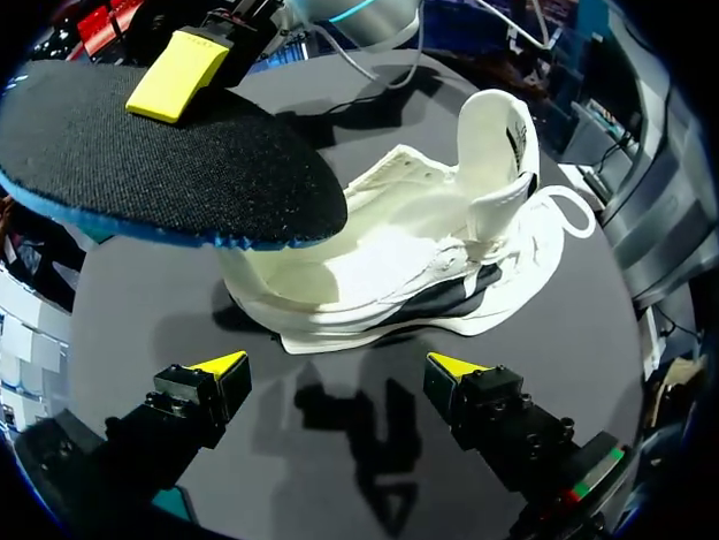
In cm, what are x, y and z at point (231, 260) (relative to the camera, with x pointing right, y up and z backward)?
(-6.1, 0.4, -10.6)

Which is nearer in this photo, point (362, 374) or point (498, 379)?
point (498, 379)

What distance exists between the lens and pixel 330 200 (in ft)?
0.305

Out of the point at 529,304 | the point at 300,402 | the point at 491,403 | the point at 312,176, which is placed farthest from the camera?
the point at 529,304

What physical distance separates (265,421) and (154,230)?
0.195m

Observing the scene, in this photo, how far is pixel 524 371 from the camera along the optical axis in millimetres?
172

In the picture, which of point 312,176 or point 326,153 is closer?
point 312,176

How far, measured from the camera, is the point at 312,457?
0.154 m

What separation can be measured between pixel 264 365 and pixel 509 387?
0.190 m

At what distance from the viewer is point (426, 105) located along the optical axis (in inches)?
14.35

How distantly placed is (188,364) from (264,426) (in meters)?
0.104

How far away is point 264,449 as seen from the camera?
0.156 meters

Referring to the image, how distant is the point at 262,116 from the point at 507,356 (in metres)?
0.246

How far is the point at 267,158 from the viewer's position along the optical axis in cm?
7.4

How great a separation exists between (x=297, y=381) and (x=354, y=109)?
0.417 metres

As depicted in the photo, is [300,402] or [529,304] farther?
[529,304]

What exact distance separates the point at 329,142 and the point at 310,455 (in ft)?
1.235

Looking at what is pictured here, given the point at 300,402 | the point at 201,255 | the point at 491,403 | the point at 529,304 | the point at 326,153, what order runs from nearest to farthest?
the point at 491,403 → the point at 300,402 → the point at 529,304 → the point at 201,255 → the point at 326,153

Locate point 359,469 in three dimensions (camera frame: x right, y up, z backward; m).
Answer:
(0.003, -0.161, -0.148)

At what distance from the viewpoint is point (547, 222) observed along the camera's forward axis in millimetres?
158

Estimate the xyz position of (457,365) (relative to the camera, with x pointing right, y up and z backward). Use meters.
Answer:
(0.043, -0.041, -0.094)

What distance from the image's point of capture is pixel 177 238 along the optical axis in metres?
0.043

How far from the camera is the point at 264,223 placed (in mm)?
63
